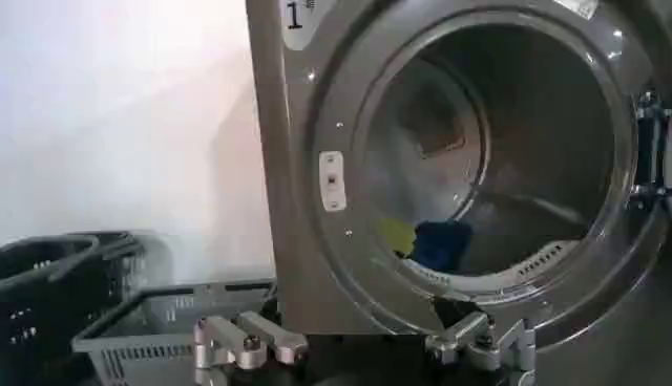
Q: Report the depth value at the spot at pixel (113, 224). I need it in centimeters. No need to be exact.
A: Estimated at 47 centimeters.
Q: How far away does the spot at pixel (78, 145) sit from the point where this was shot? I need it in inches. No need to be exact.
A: It's about 17 inches away.
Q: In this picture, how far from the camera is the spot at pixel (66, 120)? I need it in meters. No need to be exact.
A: It's 0.44 meters away.
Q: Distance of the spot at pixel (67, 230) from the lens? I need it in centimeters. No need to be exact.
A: The spot at pixel (67, 230) sits about 47 centimeters away.
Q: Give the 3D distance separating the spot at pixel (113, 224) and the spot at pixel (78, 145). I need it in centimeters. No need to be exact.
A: They're about 11 centimeters apart.
